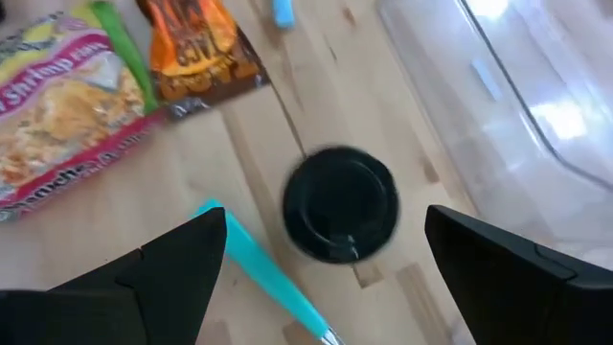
(1) Quick one: the spice jar @ (341, 203) nearer the lens than the teal-handled utensil @ (259, 270)?
Solution: Yes.
(2) Quick one: the spot at pixel (51, 125) nearer the lens than the spot at pixel (218, 256)?
Solution: No.
(3) Quick one: the spot at pixel (65, 102) nearer the lens than the spot at pixel (200, 153)?
Solution: Yes.
